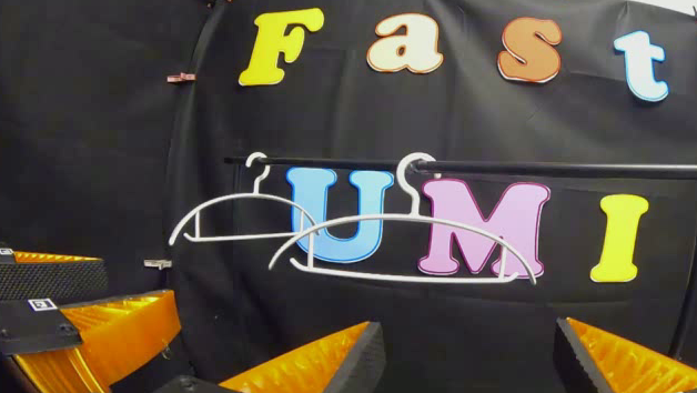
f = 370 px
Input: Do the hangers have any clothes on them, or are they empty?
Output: The hangers are empty.
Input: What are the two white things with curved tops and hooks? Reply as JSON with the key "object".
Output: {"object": "clothes hangers"}
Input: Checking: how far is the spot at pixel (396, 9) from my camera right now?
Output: roughly 101.2cm
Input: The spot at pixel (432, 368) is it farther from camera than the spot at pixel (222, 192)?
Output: no
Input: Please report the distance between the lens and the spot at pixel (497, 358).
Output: roughly 88.1cm
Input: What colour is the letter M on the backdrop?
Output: Pinkish purple
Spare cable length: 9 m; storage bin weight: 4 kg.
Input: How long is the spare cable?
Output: 9 m
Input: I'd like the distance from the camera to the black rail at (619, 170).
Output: roughly 28.9cm
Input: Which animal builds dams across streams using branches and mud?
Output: Beavers build dams across streams using branches and mud.
